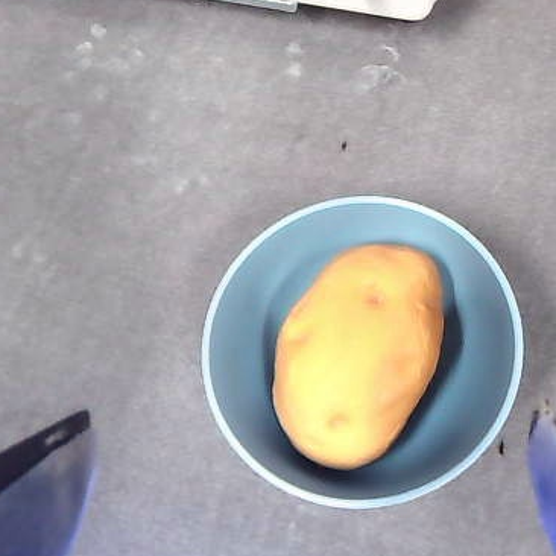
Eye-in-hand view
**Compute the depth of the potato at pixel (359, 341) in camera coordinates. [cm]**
Depth: 25.9cm.

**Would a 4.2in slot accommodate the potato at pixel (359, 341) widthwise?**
yes

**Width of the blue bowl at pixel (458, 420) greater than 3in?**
yes

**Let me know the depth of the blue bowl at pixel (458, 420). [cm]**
Approximately 28.4cm.

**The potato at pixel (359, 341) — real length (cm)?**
Best guess, 9.3cm.

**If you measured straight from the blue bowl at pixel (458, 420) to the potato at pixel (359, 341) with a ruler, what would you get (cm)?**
Close to 6.0cm.

